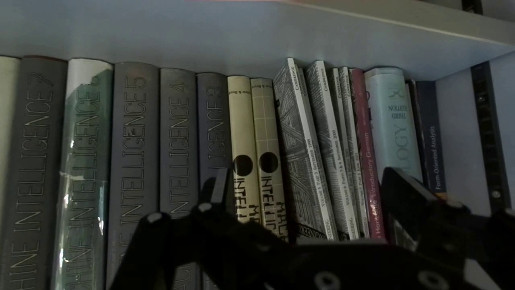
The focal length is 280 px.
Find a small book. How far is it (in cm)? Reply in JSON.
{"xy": [263, 104], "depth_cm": 31.8}
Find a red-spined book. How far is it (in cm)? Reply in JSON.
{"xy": [365, 143], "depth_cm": 28.8}
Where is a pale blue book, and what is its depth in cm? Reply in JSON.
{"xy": [392, 123], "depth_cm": 28.4}
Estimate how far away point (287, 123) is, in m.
0.31
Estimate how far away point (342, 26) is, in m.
0.22
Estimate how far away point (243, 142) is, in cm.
30.5
